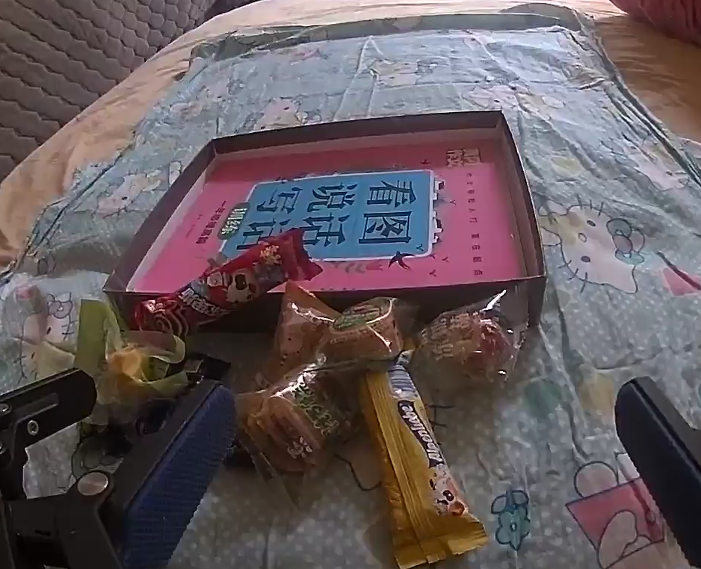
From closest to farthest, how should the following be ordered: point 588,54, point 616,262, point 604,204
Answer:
point 616,262 < point 604,204 < point 588,54

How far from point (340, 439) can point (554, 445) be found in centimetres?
10.5

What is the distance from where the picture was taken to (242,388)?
0.264 m

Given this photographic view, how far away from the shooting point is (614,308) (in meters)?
0.244

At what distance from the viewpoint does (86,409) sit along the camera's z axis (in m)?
0.150

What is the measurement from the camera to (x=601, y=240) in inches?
11.73

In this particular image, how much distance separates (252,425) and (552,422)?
0.146 meters

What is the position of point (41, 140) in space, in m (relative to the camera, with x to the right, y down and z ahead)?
(-0.564, -0.235, 0.655)

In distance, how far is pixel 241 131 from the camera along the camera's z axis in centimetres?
51.9

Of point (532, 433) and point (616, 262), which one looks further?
point (616, 262)

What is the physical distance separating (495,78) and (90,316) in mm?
506

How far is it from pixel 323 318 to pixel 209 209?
213mm

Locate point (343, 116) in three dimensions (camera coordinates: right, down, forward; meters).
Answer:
(-0.012, -0.188, 0.496)

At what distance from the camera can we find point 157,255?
0.367m

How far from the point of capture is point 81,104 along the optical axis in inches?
29.14

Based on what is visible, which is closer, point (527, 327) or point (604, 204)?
point (527, 327)

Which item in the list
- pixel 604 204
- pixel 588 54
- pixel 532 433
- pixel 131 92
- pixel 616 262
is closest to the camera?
pixel 532 433

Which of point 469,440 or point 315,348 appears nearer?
point 469,440

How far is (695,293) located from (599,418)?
0.121 m

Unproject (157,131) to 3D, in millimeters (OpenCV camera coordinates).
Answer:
(-275, -204, 573)

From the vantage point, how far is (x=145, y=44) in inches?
35.79

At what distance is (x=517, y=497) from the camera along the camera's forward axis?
7.24 inches

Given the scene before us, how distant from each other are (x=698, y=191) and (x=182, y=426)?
1.329ft
